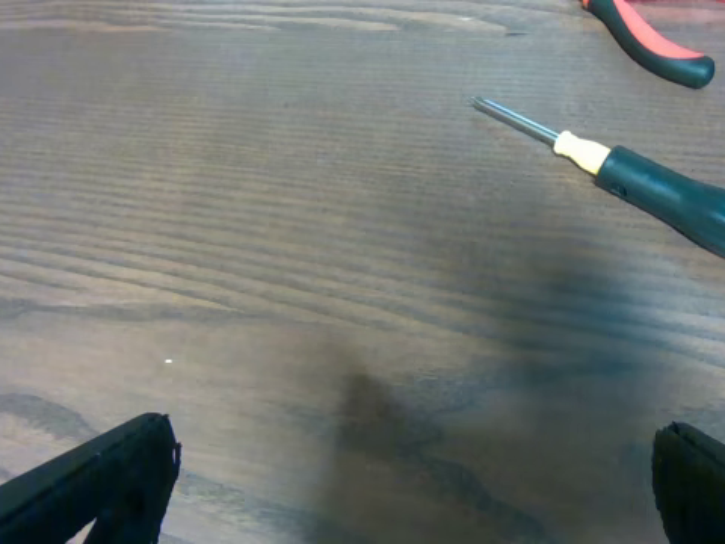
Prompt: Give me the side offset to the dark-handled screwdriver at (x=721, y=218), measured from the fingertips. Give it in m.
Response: right 0.113

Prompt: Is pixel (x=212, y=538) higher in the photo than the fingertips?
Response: no

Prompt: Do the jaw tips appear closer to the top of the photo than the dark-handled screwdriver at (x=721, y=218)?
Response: no

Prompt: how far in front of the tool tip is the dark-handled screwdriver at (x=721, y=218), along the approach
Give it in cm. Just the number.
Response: 10.0

